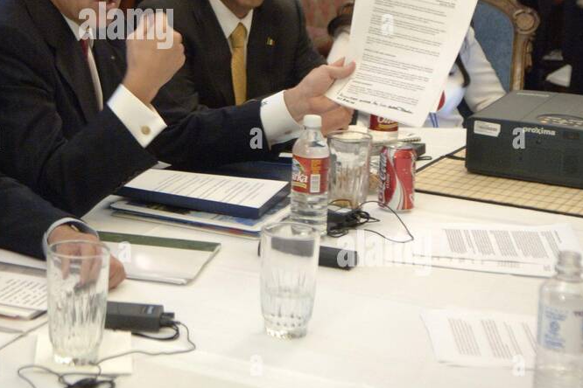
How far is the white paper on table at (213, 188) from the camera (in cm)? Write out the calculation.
Endpoints: (126, 183), (271, 198)
Real size ~ 30.4 cm
Size in the image = sqrt((271 - 126)**2 + (198 - 183)**2) = 146 px
Focal length ~ 1190 px
Depth = focal length * real size / size in the image = 1190 * 30.4 / 146 = 247.8 cm
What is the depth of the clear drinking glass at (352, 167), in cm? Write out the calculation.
Endpoints: (350, 126), (349, 209)
Real size ~ 17.0 cm
Size in the image = sqrt((350 - 349)**2 + (209 - 126)**2) = 83 px
Depth = focal length * real size / size in the image = 1190 * 17.0 / 83 = 243.7 cm
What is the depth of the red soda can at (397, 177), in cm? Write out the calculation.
Endpoints: (399, 141), (396, 212)
Real size ~ 14.6 cm
Size in the image = sqrt((399 - 396)**2 + (212 - 141)**2) = 71 px
Depth = focal length * real size / size in the image = 1190 * 14.6 / 71 = 244.7 cm
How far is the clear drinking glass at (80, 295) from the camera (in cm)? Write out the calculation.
Endpoints: (80, 240), (80, 366)
Real size ~ 17.6 cm
Size in the image = 366 - 240 = 126 px
Depth = focal length * real size / size in the image = 1190 * 17.6 / 126 = 166.2 cm
